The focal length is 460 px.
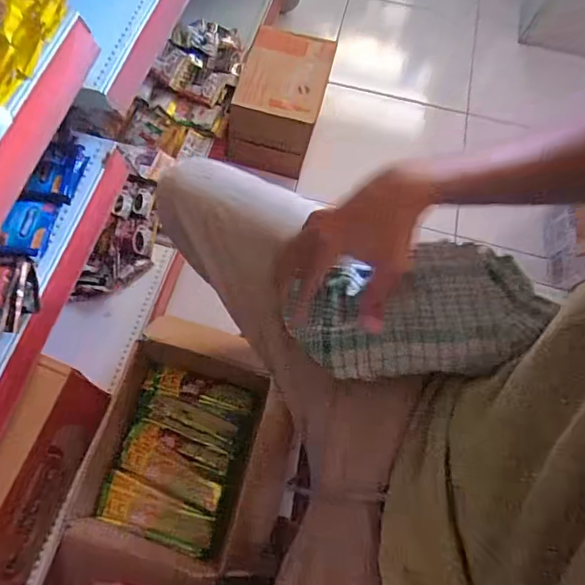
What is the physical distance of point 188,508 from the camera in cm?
78.6

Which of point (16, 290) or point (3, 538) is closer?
point (16, 290)

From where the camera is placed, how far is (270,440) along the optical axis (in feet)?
2.60

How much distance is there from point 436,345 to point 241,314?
0.21 meters

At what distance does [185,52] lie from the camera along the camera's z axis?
41.77 inches

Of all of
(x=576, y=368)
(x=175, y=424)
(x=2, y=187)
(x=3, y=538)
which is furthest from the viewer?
(x=175, y=424)

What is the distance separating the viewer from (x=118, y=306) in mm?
883

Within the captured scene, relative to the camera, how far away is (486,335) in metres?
0.40

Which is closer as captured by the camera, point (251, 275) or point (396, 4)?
point (251, 275)

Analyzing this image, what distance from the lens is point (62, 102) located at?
498 millimetres

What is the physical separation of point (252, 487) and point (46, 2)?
0.72 m

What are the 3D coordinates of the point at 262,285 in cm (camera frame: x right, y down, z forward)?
(-3.8, -1.0, 51.9)

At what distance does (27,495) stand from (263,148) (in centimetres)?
83.8

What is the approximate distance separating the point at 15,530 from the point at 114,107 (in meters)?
0.82

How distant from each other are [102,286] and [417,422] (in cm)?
66.2

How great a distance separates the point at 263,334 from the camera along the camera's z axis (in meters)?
0.51

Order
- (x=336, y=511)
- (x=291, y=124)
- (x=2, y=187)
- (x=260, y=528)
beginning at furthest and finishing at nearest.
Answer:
1. (x=291, y=124)
2. (x=260, y=528)
3. (x=2, y=187)
4. (x=336, y=511)

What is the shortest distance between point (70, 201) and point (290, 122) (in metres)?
0.57

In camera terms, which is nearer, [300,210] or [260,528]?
[300,210]

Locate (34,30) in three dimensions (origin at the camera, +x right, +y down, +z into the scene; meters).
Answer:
(-0.251, -0.254, 0.401)

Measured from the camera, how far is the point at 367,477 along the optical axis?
16.94 inches

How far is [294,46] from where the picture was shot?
3.530ft

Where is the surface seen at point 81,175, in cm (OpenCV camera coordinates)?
(-30.7, -17.0, 61.7)
